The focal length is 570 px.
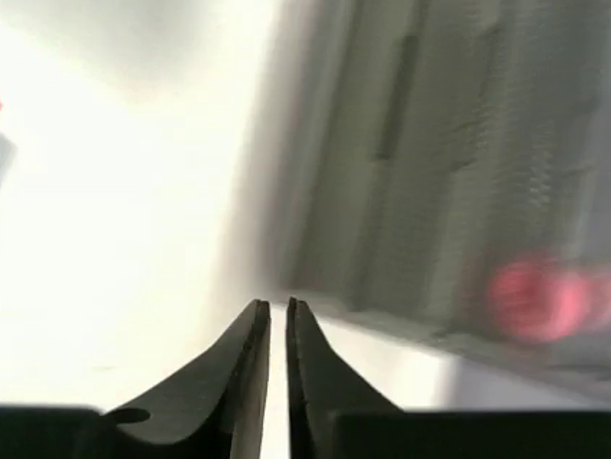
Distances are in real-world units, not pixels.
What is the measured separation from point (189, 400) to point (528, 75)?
0.264 meters

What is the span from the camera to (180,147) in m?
0.283

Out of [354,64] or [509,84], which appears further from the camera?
[354,64]

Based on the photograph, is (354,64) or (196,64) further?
(354,64)

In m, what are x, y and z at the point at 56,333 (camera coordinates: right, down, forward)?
(-0.110, 0.046, 0.246)

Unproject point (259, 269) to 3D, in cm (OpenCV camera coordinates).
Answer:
(-2.7, 2.4, 33.5)

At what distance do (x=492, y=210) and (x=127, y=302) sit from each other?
0.603ft

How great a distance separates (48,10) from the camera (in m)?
0.228

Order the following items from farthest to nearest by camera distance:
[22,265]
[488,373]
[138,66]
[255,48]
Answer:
1. [488,373]
2. [255,48]
3. [138,66]
4. [22,265]

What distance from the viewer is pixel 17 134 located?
0.225 metres

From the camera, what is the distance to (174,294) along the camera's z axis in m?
0.291

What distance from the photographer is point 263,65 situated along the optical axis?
31.7 cm

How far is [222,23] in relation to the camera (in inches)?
11.54

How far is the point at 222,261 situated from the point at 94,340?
82 millimetres

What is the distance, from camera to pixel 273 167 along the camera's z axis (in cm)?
33.3

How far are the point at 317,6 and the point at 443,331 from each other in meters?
0.205

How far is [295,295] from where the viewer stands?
1.156 feet

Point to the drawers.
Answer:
(460, 156)
